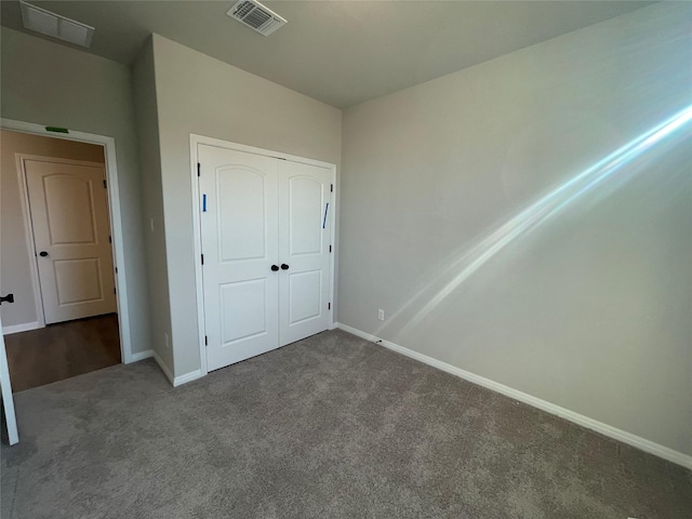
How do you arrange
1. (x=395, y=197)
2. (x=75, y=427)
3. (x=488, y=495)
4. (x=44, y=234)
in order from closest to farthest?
(x=488, y=495) < (x=75, y=427) < (x=395, y=197) < (x=44, y=234)

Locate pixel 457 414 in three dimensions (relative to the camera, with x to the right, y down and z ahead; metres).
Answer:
(0.84, 1.17, 2.12)

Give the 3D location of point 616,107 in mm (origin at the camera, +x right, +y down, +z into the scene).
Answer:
(1733, -972, 1807)

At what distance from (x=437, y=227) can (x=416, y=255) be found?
35 centimetres

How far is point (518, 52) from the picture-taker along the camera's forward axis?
2117 millimetres

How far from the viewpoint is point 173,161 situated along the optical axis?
2.19 metres

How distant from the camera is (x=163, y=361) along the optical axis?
260cm

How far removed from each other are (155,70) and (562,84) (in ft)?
9.54

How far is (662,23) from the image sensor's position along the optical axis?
165 centimetres

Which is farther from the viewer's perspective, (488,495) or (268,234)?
(268,234)

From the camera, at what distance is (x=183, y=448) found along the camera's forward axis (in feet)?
5.76

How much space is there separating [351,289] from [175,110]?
245 centimetres

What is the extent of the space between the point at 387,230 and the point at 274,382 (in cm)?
186

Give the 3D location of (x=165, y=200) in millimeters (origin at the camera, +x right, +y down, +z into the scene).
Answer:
(-1396, -457, 2189)

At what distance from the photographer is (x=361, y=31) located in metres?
1.94

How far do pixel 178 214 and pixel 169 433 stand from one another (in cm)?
157

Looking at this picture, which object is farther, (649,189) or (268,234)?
(268,234)

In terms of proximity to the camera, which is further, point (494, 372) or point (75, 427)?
point (494, 372)

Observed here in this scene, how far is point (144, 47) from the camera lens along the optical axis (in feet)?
7.11

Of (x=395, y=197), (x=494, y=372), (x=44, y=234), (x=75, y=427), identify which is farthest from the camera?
(x=44, y=234)

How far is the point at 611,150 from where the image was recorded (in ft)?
6.03

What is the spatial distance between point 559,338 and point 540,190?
112 cm

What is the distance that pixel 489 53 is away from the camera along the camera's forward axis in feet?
7.11
